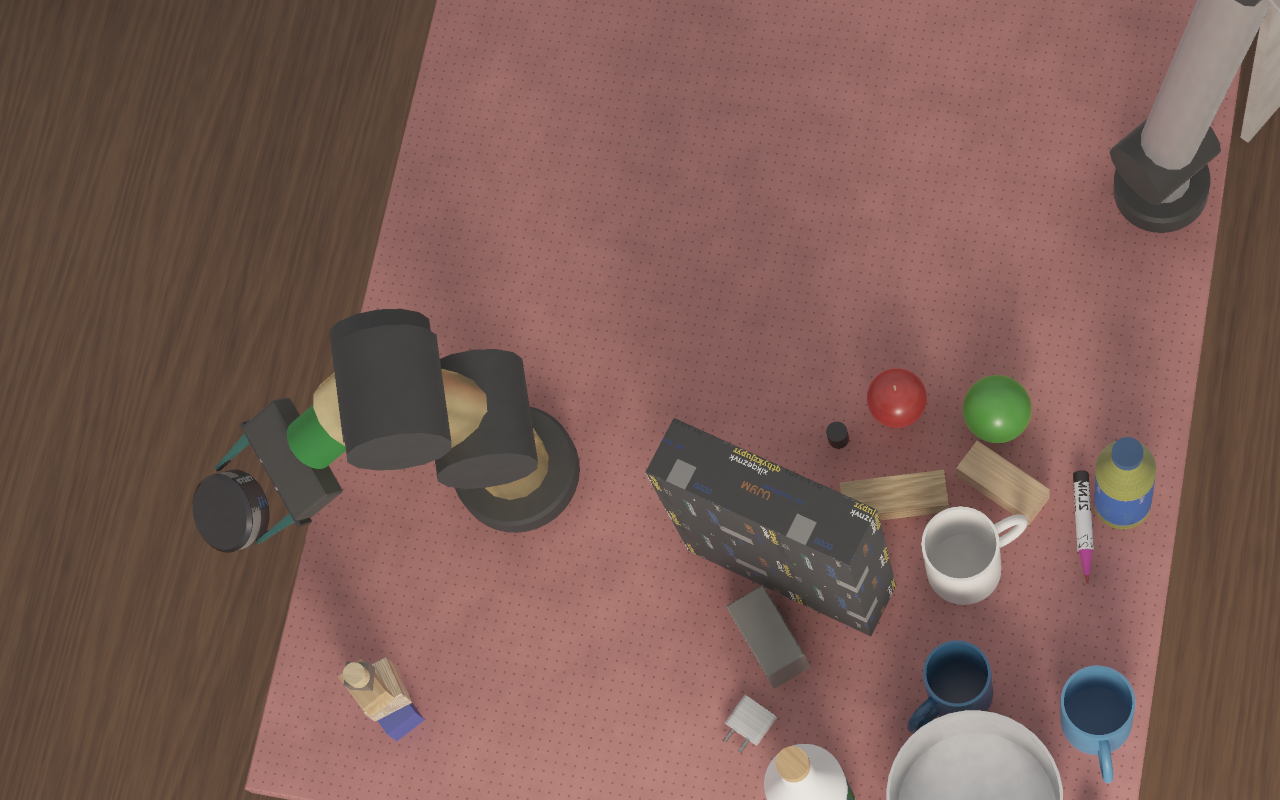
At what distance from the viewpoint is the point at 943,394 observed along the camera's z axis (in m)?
2.596

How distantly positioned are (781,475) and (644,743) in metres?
0.396

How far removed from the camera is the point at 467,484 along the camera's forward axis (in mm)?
2474

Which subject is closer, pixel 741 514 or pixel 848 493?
pixel 741 514

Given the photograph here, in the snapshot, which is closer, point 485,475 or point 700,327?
point 485,475

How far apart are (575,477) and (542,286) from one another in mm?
234

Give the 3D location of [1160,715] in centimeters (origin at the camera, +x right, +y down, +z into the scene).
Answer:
(71.9, 43.6, 338.1)

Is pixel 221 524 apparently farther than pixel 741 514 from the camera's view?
Yes

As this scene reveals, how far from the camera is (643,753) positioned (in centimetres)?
252.7

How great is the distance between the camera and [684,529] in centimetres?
248.2

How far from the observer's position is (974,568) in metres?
2.528

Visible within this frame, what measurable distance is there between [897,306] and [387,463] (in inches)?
23.86

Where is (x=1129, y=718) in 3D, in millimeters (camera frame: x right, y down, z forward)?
(474, 308, 2366)

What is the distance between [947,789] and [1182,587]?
1077 millimetres

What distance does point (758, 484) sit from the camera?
2287 mm

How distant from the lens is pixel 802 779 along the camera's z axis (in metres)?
2.205

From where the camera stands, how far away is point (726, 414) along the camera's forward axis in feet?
8.621
